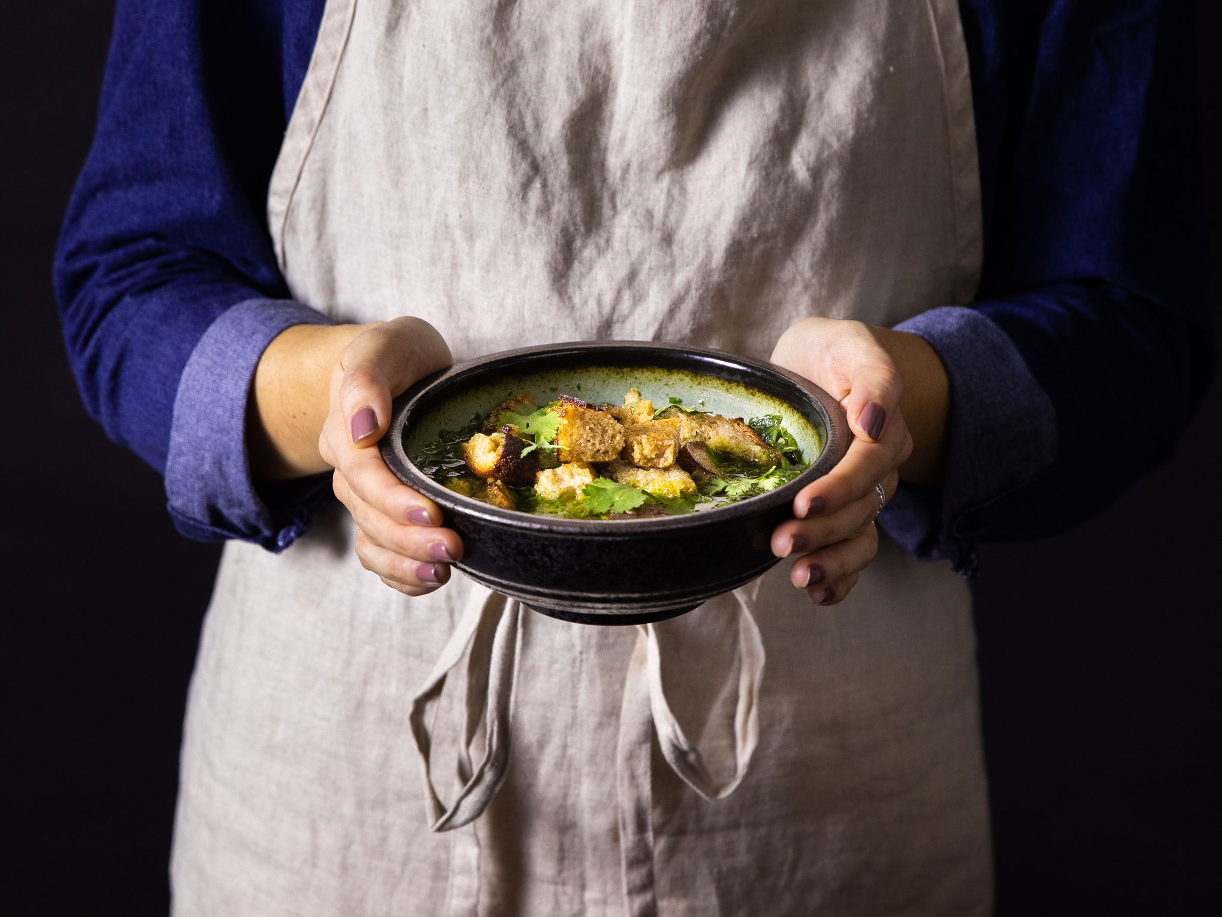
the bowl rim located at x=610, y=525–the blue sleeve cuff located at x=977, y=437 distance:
28.1 cm
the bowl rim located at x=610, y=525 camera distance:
65.1 cm
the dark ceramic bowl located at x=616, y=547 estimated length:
16.5 cm
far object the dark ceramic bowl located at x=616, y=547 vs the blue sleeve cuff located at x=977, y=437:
the blue sleeve cuff
